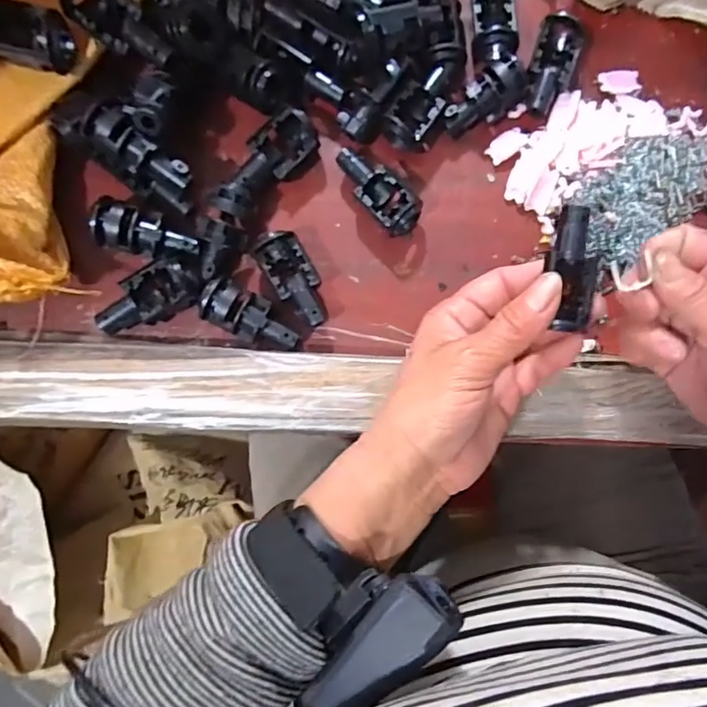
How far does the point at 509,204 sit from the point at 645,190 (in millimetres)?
82

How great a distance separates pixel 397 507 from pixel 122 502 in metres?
0.748

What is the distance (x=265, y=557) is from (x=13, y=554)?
2.071ft

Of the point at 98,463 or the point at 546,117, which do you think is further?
the point at 98,463

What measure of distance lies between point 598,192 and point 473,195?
0.075 m

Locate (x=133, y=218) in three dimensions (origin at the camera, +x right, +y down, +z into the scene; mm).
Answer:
(-110, -69, 313)

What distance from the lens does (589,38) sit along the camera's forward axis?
32.3 cm

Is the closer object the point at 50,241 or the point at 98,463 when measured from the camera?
the point at 50,241

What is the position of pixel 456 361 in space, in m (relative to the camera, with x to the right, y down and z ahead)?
(0.044, 0.004, 0.216)

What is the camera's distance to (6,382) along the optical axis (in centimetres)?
31.7

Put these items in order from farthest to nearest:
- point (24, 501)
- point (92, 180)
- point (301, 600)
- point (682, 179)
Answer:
point (24, 501) → point (92, 180) → point (682, 179) → point (301, 600)

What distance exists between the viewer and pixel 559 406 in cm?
29.1

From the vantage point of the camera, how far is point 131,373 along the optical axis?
0.313 m

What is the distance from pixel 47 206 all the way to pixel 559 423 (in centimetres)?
29.9

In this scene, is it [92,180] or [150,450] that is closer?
[92,180]

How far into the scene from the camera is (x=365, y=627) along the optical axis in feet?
0.714

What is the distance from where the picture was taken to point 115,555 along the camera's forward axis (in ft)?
2.402

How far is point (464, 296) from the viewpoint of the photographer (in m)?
0.248

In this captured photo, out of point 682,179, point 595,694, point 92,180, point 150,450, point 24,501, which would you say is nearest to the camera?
point 595,694

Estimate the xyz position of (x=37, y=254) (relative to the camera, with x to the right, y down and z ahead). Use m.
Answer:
(-0.155, -0.048, 0.312)

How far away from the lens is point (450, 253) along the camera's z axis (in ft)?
1.055

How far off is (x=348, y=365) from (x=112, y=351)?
125 millimetres

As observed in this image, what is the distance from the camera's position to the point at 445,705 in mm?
177
